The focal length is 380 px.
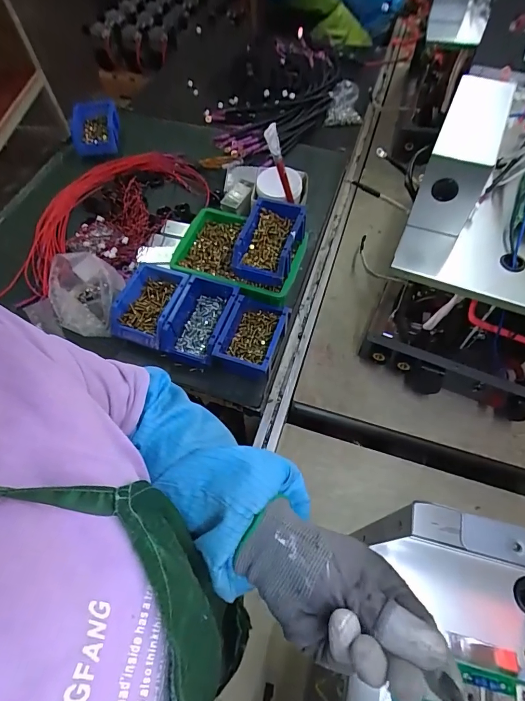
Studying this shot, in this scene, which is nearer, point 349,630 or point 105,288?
point 349,630

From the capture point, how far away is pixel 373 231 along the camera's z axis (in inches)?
36.32

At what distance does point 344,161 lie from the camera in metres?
1.075

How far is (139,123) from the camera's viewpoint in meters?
1.132

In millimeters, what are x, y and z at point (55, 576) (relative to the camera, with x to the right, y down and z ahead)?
(-100, 109, 185)

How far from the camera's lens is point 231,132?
1.093 m

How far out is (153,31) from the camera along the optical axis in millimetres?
2023

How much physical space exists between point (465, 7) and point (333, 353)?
868 millimetres

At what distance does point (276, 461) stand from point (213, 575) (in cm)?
9.2

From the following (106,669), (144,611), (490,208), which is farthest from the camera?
(490,208)

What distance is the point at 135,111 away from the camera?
111.6 cm

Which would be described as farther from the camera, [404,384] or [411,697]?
[404,384]

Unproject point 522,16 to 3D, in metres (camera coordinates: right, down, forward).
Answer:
(0.502, -0.644, 0.741)

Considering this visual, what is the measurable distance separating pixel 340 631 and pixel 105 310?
2.201ft

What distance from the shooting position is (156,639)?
213mm

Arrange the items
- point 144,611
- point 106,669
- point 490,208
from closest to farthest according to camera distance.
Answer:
point 106,669, point 144,611, point 490,208

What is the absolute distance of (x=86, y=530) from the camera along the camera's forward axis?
20.6 cm

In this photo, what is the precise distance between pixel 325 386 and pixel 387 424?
0.132 meters

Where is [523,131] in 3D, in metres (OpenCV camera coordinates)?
(0.399, -0.335, 0.588)

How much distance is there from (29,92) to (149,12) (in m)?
1.039

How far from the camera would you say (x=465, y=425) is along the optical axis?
68.9 cm

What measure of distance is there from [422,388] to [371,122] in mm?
892

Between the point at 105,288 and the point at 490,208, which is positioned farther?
the point at 105,288
